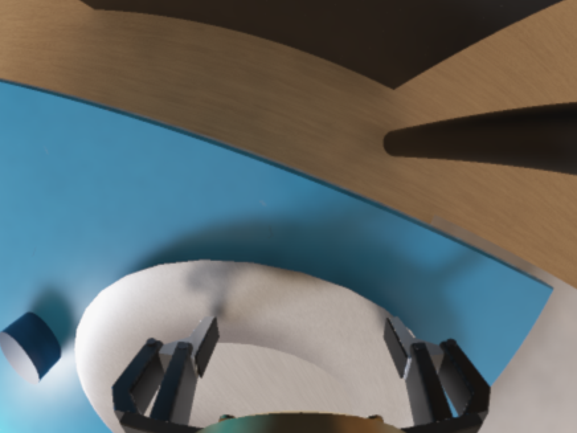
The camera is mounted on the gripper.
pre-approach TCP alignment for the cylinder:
Left: 7.6 in, down: 1.3 in.
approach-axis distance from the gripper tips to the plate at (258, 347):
0.4 in.
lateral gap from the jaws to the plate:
Left: 0.9 in.
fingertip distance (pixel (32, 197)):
7.4 in.
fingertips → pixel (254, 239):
1.9 in.
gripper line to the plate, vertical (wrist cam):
Down: 0.8 in.
